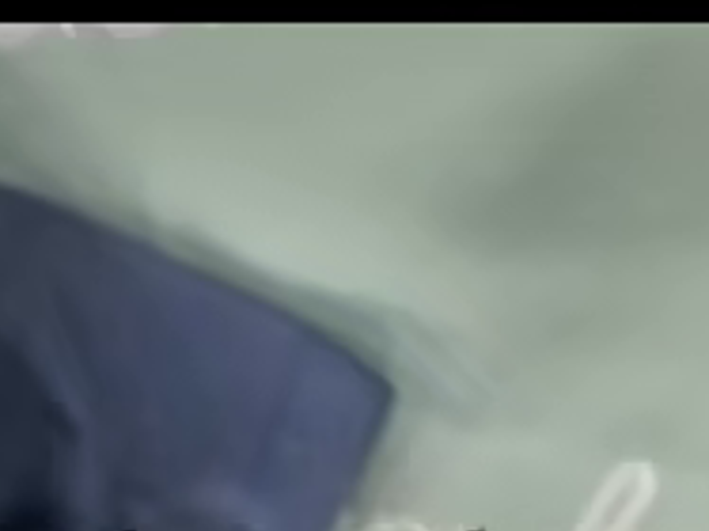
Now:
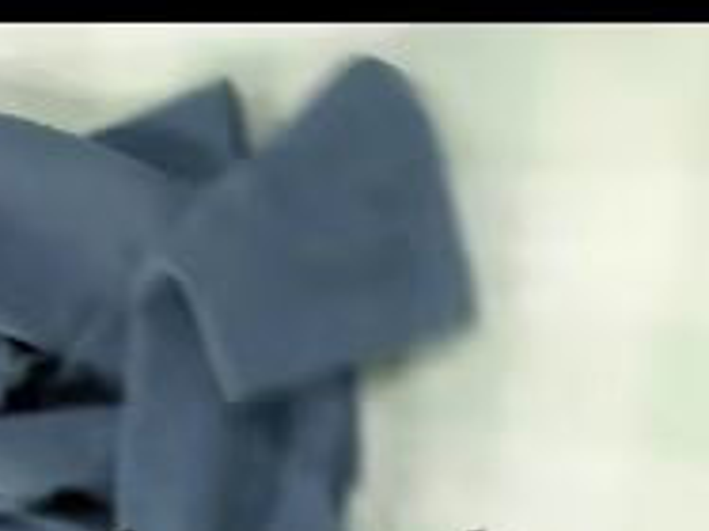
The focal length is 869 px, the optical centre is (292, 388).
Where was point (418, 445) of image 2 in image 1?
out of view
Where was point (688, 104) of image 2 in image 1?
out of view
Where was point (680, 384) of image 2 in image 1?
out of view
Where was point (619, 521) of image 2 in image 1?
out of view
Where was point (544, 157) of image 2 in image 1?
out of view
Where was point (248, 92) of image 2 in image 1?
out of view
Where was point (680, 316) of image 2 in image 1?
out of view
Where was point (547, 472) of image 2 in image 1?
out of view
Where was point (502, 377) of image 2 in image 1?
out of view
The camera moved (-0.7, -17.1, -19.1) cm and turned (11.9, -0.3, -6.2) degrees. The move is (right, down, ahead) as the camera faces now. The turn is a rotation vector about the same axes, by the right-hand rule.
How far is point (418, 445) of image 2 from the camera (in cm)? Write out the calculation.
Match in image 1: out of view, so can't triangulate
Depth ≈ 28.3 cm
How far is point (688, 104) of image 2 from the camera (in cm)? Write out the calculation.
Match in image 1: out of view, so can't triangulate
Depth ≈ 20.9 cm
